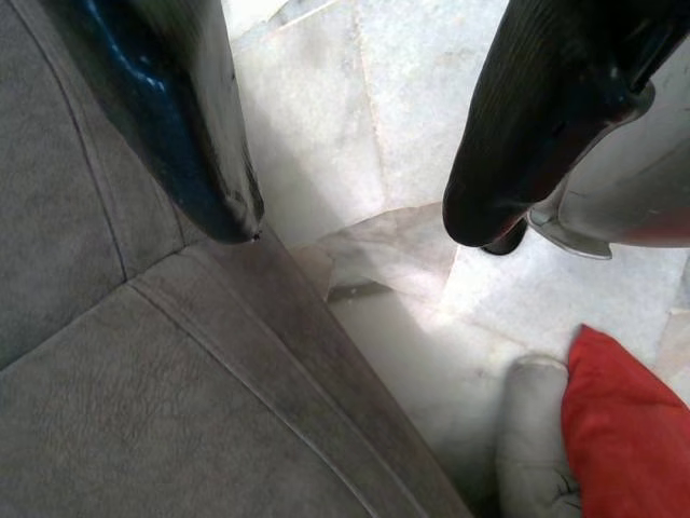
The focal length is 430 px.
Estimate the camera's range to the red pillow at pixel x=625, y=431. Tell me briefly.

In this image, the depth of the red pillow at pixel x=625, y=431 is roughly 44.1 cm.

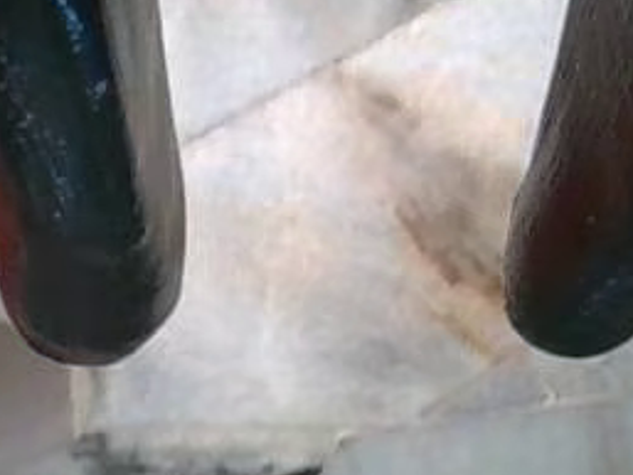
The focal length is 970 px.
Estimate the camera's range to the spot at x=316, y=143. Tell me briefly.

In this image, the depth of the spot at x=316, y=143 is roughly 64.5 cm.

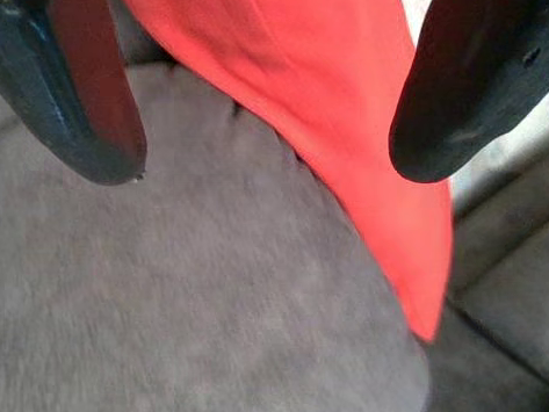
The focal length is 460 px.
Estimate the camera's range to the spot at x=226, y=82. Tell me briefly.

In this image, the depth of the spot at x=226, y=82 is roughly 20.3 cm.

